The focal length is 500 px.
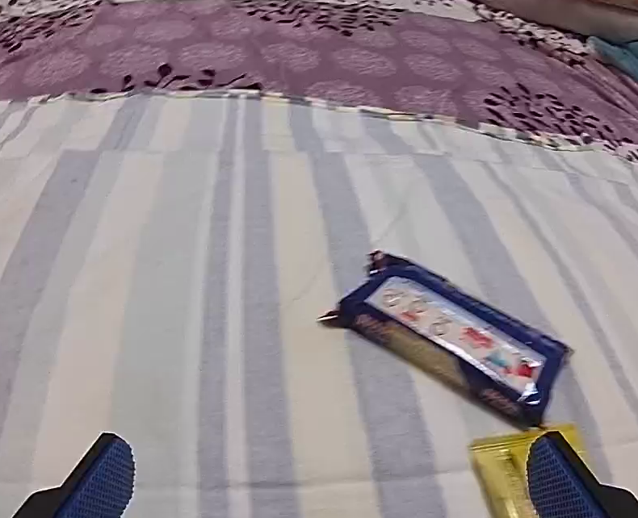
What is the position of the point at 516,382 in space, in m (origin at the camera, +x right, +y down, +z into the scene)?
(0.088, 0.054, 0.205)

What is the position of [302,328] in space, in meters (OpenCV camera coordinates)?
(-0.008, 0.034, 0.239)

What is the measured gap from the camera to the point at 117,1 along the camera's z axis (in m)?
0.807

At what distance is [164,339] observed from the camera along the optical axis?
0.223m

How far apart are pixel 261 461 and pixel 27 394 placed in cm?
11.0

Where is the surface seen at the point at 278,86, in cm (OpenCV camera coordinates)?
(-5.1, -21.6, 59.7)

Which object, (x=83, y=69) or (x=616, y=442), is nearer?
(x=616, y=442)

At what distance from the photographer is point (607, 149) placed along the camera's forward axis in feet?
2.200

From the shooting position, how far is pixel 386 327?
22.9 centimetres

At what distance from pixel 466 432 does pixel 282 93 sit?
483 millimetres

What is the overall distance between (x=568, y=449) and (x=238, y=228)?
0.234 meters

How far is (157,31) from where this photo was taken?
0.700m

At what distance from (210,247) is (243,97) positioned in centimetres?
33.2

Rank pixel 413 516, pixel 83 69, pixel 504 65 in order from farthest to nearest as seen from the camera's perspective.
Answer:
pixel 504 65
pixel 83 69
pixel 413 516

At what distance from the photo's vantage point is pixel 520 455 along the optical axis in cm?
19.1

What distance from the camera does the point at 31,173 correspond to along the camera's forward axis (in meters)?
0.316

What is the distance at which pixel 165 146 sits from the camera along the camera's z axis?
45.1 centimetres

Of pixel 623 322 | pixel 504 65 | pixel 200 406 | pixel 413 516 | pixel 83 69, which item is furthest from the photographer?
pixel 504 65

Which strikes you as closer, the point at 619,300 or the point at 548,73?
the point at 619,300

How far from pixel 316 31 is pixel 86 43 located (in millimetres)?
371

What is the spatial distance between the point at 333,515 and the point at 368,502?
0.050 ft

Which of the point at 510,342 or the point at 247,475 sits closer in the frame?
the point at 247,475

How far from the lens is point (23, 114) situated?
1.549 ft
